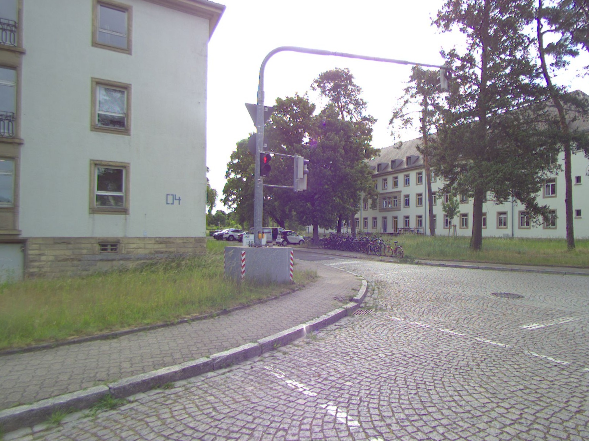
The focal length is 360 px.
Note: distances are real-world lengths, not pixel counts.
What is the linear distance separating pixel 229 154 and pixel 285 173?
25548 millimetres

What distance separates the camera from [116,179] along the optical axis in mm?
19473

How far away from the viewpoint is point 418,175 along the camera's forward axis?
5915 centimetres

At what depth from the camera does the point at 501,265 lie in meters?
15.1

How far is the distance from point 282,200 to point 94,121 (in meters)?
15.9

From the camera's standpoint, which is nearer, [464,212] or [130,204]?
[130,204]

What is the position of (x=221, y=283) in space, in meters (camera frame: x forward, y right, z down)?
(7.90, -1.55, 1.30)

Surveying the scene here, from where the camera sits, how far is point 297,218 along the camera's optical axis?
104ft

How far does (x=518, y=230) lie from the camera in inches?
1705

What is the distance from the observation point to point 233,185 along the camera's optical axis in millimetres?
56627

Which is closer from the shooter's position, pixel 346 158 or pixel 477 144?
pixel 477 144

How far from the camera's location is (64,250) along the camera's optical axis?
15814 mm

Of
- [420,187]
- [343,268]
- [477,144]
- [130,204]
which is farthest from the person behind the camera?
[420,187]

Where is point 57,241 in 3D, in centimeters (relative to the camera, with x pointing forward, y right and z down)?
(1573, -979, 85)

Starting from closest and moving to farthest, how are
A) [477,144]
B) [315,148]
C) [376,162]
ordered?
[477,144]
[315,148]
[376,162]

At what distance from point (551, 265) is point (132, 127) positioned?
63.7 feet

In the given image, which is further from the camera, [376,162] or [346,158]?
[376,162]

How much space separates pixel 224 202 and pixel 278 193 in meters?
30.1

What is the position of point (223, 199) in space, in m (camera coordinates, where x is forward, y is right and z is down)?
(57.62, -10.99, -3.22)

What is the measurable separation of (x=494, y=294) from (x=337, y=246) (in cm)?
1981

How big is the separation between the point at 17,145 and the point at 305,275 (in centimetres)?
1293

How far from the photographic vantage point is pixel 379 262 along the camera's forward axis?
15966 mm

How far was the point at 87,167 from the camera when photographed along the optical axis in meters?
16.2
